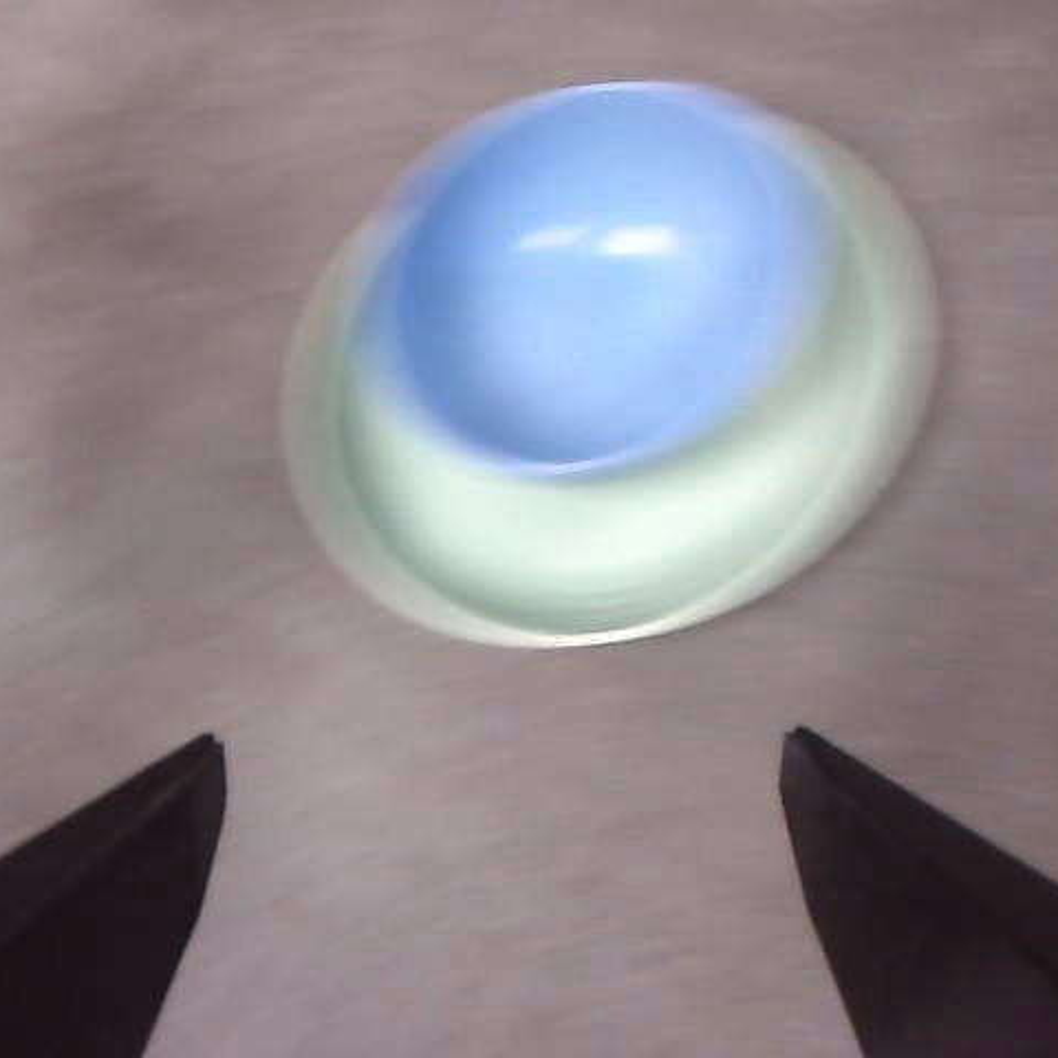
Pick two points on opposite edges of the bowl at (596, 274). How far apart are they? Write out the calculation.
True size ≈ 13.0 cm
Edges: (507, 106), (678, 447)
Size in the image = √((678 - 507)² + (447 - 106)²) = 381 px
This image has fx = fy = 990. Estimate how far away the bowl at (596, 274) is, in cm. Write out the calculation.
Distance from the camera = focal length · true size / size in the image = 990 · 13.0 / 381 = 33.8 cm
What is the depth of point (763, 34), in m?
0.390
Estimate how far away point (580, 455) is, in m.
0.335
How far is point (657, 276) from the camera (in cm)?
36.3
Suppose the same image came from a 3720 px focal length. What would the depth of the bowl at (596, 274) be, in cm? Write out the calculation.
Distance from the camera = focal length · true size / size in the image = 3720 · 13.0 / 381 = 126.9 cm
